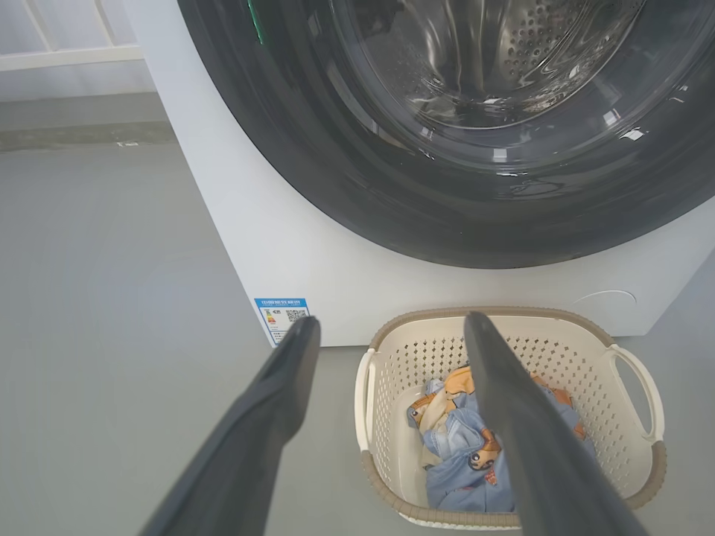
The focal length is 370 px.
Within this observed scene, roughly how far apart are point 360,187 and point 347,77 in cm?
8.7

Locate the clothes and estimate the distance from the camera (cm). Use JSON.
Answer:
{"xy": [459, 447], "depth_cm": 36.3}

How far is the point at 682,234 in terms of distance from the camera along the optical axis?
1.194 ft

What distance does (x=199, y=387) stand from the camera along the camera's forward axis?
54.0cm

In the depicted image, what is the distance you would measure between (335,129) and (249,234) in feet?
0.54

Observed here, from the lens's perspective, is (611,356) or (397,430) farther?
(397,430)

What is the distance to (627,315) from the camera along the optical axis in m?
0.47

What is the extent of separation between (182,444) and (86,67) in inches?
43.57

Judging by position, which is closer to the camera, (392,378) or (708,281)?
(392,378)

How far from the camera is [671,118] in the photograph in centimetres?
26.3

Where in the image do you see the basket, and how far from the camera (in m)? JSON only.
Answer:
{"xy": [403, 351], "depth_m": 0.455}

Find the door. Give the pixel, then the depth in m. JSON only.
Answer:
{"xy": [522, 187], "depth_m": 0.314}

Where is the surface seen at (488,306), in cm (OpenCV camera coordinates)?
(15.7, 4.7, 42.7)

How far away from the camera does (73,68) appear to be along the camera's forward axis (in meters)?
1.07

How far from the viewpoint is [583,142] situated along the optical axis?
1.027 feet

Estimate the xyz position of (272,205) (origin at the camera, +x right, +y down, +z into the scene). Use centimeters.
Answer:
(-8.3, -6.1, 37.4)

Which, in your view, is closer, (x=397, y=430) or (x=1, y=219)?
(x=397, y=430)

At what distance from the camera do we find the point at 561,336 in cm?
42.5

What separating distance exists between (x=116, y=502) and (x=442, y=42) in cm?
59.9

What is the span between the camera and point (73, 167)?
3.216ft
